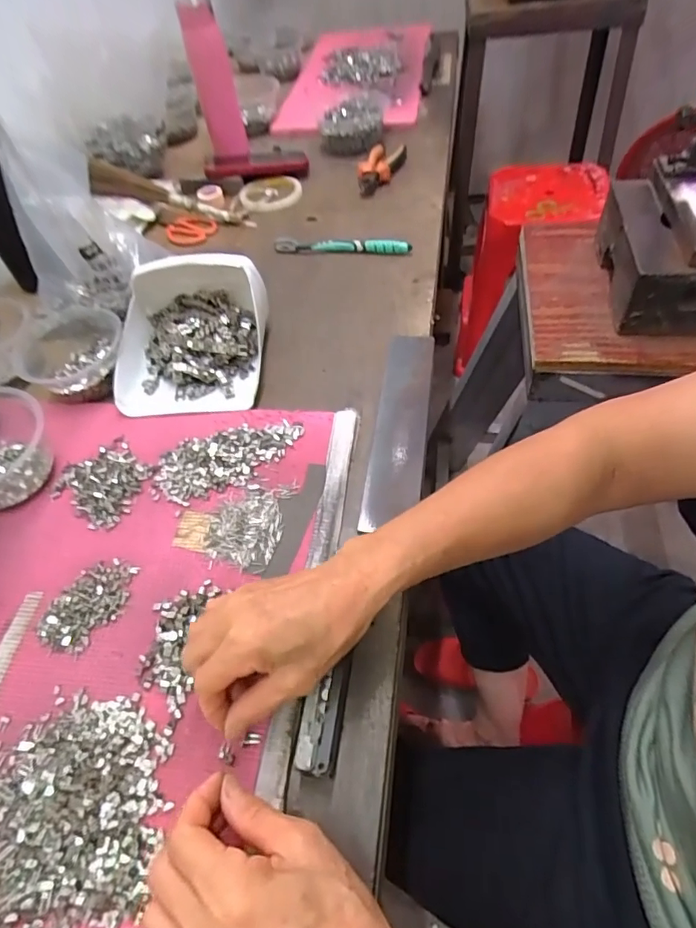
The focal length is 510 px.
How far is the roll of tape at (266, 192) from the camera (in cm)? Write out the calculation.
Opposite edges: (238, 199), (302, 190)
Actual size parallel to the image plane ≈ 10.4 cm
Size in the image = √((302 - 238)² + (199 - 190)²) = 65 px
Depth = focal length × actual size / size in the image = 510 × 10.4 / 65 = 81.6 cm
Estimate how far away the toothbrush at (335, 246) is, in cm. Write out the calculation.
Opposite edges: (274, 246), (412, 248)
Actual size parallel to the image plane ≈ 18.7 cm
Size in the image = √((412 - 274)² + (248 - 246)²) = 138 px
Depth = focal length × actual size / size in the image = 510 × 18.7 / 138 = 69.1 cm
